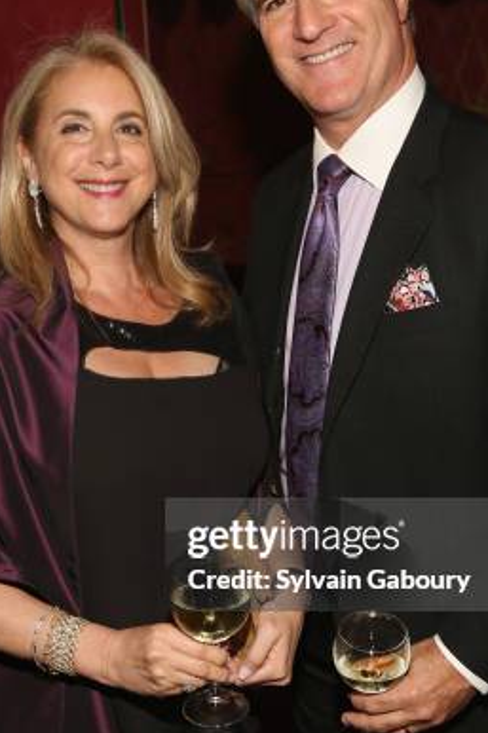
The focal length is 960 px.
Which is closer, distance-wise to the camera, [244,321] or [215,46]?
[244,321]

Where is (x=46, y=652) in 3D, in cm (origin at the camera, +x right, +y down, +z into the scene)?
(-35, 51, 171)

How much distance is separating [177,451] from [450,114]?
849mm

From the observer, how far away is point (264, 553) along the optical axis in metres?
1.94

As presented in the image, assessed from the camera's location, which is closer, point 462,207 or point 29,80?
point 462,207

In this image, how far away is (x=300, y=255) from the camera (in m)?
2.05

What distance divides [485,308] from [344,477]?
42cm

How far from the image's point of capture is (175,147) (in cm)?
216

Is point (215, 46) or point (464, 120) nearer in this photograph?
point (464, 120)

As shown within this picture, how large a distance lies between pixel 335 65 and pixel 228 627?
1088 millimetres

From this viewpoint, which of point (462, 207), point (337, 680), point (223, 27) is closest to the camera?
point (462, 207)

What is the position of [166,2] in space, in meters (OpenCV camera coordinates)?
(-0.73, -3.40, 8.94)

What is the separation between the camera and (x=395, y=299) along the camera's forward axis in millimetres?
1740

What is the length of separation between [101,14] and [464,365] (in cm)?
259

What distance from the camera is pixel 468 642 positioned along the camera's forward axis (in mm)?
1655

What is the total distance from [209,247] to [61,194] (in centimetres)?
54

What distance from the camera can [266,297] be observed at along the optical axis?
2.20 meters

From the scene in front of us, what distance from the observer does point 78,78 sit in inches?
80.4

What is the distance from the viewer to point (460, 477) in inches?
68.5

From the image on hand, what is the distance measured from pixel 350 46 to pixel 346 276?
453 mm

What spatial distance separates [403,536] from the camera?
5.91 feet

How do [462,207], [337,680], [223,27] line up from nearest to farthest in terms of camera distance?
[462,207] → [337,680] → [223,27]

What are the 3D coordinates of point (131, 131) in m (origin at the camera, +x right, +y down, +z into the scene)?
(-0.24, -0.51, 2.09)
